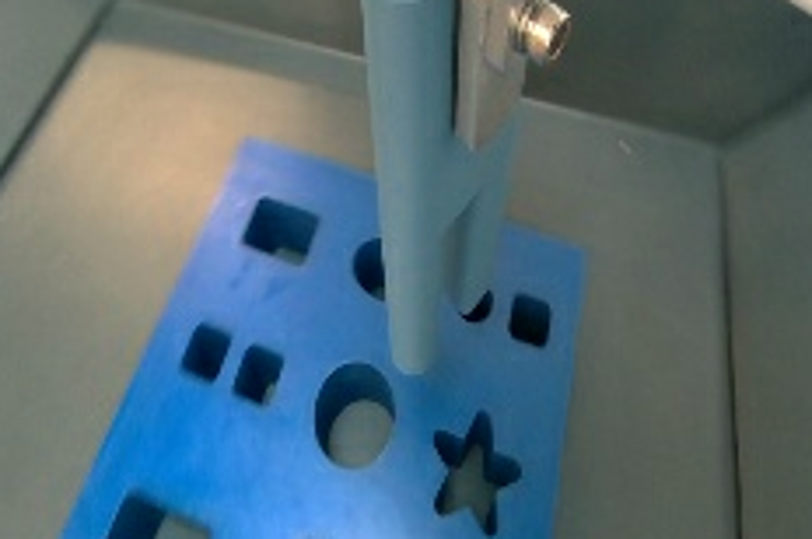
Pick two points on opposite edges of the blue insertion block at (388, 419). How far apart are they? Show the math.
Real size ≈ 23.0 cm
Edges: (131, 388), (562, 441)
Size in pixels = √((562 - 131)² + (441 - 388)²) = 434 px
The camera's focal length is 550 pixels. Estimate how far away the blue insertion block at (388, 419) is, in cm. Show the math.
Depth = focal length × real size / size in pixels = 550 × 23.0 / 434 = 29.1 cm
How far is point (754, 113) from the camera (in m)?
0.399
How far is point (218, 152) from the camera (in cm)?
42.4
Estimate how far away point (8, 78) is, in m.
0.424
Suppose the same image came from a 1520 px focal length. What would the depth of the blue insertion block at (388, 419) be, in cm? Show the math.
Depth = focal length × real size / size in pixels = 1520 × 23.0 / 434 = 80.6 cm
